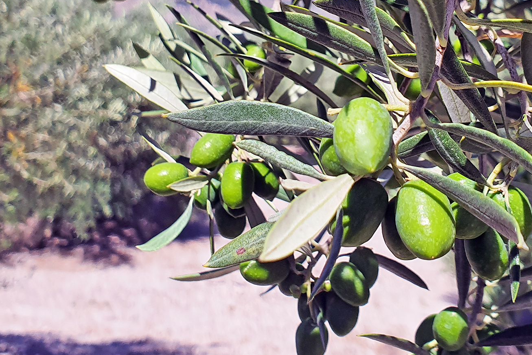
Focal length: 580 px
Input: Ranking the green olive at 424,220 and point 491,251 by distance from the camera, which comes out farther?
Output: Point 491,251
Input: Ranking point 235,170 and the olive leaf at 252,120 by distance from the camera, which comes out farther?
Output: Point 235,170
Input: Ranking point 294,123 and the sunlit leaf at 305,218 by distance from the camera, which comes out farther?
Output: Point 294,123
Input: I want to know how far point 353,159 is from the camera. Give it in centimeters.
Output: 16.7 cm
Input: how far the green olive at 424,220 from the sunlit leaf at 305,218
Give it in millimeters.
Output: 46 mm
